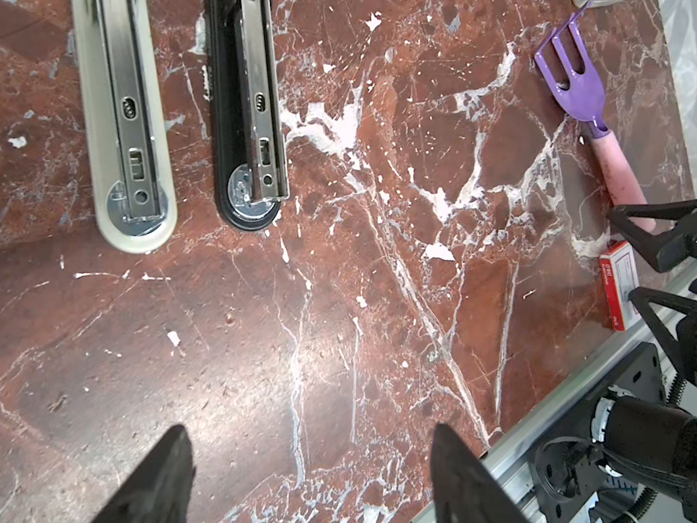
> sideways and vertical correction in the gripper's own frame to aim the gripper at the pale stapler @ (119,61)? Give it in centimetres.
The gripper should go 8.2 cm left and 6.3 cm up.
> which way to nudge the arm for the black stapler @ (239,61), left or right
From what I can see, left.
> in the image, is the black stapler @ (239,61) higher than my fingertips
Yes.
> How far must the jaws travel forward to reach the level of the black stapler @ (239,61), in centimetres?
I'd say 16.1 cm.
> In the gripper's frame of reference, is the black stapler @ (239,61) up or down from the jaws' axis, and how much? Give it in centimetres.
The gripper should go 5.9 cm up.
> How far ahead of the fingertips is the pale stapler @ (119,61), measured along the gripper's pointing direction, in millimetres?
Approximately 132 mm.
